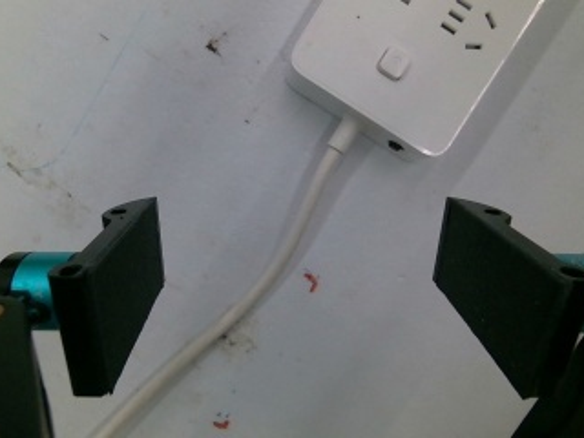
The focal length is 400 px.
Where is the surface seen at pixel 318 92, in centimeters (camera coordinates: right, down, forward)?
(1.2, -6.0, 19.0)

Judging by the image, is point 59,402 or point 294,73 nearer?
point 294,73

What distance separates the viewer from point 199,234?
0.21 m

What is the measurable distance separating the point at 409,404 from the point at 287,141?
16.1 centimetres

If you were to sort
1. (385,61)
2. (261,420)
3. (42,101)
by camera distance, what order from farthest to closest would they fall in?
(261,420)
(42,101)
(385,61)

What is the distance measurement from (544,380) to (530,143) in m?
0.18

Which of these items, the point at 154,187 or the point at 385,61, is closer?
the point at 385,61

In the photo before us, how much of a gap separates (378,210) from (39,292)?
0.566ft

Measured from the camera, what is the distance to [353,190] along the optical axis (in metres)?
0.21

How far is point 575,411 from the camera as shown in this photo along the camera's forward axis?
0.722ft

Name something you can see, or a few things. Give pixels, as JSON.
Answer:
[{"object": "cord", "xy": [278, 265]}]

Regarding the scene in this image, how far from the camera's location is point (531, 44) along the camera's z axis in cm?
21.5

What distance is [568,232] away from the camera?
0.22 m

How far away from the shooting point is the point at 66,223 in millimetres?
207

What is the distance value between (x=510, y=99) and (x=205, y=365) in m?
0.22

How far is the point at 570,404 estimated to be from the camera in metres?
0.22

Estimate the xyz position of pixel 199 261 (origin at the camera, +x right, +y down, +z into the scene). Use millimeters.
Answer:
(-50, 23, 213)

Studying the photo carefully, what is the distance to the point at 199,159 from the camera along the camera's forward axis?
0.686 feet
